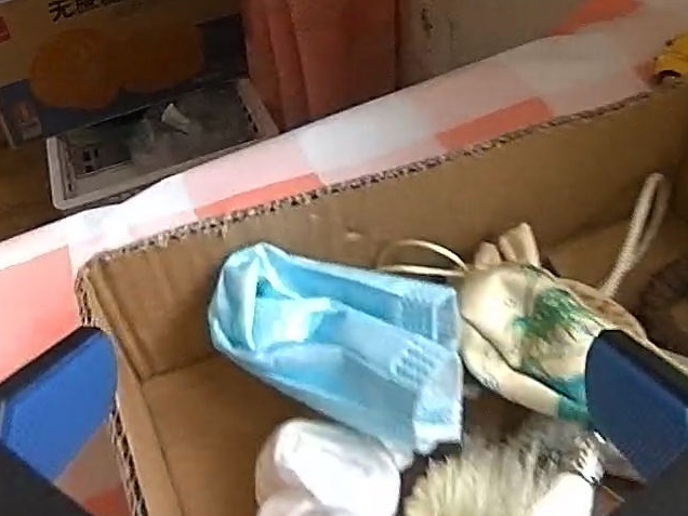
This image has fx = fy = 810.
Would a person facing the camera need to reach to their right to get the cardboard box at column 80, row 39? Answer: yes
Rotating the image by a full turn, which half holds the cardboard box at column 80, row 39, left or right? Answer: left
